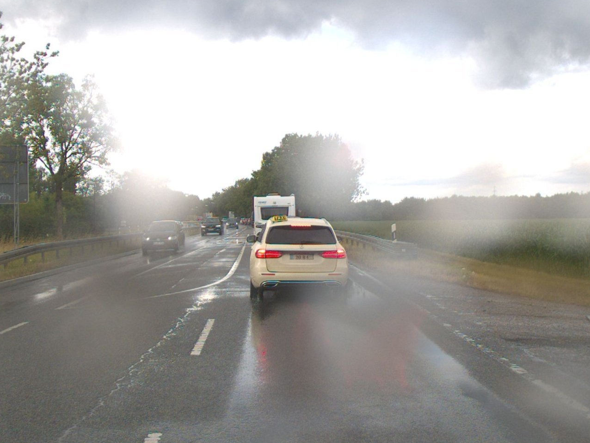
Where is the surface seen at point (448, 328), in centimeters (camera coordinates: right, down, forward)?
(209, 139, 1015)

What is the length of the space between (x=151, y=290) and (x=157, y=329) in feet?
19.7

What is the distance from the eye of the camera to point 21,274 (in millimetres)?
22242

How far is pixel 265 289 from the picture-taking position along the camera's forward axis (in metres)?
13.8

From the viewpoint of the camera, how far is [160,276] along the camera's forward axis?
20.0 meters

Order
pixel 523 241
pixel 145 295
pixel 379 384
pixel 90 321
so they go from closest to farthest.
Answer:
pixel 379 384 → pixel 90 321 → pixel 145 295 → pixel 523 241

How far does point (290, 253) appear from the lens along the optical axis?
12934 millimetres

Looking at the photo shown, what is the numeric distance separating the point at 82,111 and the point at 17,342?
42493 millimetres

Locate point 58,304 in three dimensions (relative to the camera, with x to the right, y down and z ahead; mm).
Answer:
(-4371, 1461, 13926)

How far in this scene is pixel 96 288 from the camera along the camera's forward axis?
17.1 metres

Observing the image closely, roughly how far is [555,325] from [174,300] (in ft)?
22.6

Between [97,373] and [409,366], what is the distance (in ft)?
10.3

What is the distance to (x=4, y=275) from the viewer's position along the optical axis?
71.0 feet

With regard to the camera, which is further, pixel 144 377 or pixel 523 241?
pixel 523 241

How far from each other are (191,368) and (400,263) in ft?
46.2

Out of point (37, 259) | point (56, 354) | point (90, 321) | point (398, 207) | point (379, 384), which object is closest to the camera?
point (379, 384)

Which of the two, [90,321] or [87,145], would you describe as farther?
[87,145]

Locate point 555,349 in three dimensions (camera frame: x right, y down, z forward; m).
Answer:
(3.06, 1.43, 8.74)

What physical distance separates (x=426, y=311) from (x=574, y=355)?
11.9 feet

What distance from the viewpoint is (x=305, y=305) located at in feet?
42.8

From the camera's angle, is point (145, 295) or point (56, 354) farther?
point (145, 295)

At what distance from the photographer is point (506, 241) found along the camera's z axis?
34522mm

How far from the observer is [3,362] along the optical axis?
8.17 meters
